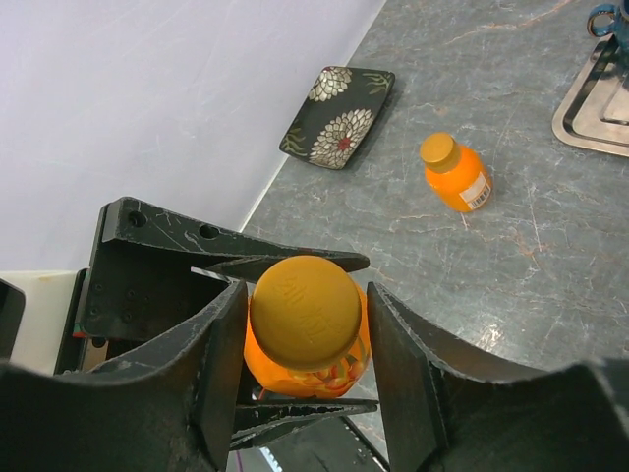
A gripper closing on the orange-liquid bottle seen at (457,176) needs an opening of about 6.1 centimetres.
The scene depth at the orange-liquid bottle seen at (457,176) is 43.4 centimetres.
The metal tray seen at (591,120) and the patterned plate seen at (346,98) sit about 38.9 centimetres from each other.
Looking through the camera, the patterned plate seen at (346,98) is about 70.5 centimetres away.
